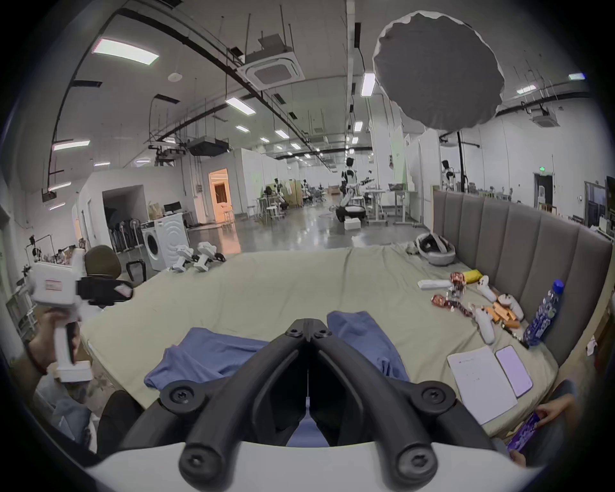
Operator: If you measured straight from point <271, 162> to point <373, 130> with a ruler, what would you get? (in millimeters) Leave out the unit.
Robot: 4414
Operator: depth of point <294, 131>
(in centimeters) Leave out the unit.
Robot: 683
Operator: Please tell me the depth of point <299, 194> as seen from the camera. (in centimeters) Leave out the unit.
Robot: 716
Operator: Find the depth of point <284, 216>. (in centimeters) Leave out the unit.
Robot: 632
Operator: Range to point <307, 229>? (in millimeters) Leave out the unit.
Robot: 4198
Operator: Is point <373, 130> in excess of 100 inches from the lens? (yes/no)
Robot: yes
